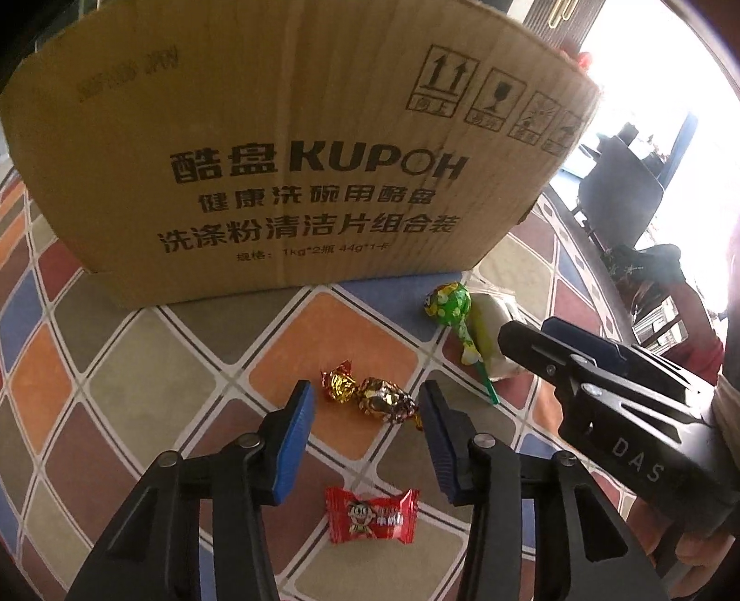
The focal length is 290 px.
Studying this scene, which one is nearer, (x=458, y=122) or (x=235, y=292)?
(x=458, y=122)

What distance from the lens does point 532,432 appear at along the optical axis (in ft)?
0.475

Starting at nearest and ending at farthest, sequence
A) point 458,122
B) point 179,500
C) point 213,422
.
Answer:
point 179,500 → point 458,122 → point 213,422

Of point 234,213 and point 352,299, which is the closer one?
point 234,213

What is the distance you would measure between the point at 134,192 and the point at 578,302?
312mm

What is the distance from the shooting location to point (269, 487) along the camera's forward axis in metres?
0.058

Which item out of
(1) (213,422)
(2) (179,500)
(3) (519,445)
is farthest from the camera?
(3) (519,445)

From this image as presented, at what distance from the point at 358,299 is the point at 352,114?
0.107 metres

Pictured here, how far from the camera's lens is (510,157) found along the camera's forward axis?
9.5 cm

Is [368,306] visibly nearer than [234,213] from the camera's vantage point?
No

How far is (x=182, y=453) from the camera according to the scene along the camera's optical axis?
100mm

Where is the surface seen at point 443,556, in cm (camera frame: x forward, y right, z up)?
(10.0, 3.8, -13.1)

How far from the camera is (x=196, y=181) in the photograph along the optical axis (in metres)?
0.074

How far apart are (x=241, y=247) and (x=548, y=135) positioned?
13.5cm

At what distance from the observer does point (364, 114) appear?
0.232 ft

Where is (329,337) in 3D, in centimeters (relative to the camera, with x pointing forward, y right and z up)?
(14.8, -2.1, -1.9)

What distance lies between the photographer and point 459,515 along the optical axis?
0.113 meters

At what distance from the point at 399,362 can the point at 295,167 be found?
10.8 cm

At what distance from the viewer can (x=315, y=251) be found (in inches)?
5.02

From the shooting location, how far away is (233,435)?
112 mm

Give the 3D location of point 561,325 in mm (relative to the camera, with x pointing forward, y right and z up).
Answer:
(141, 113, -13)

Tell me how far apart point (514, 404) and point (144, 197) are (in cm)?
20.9

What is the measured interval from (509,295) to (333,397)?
12.4 cm
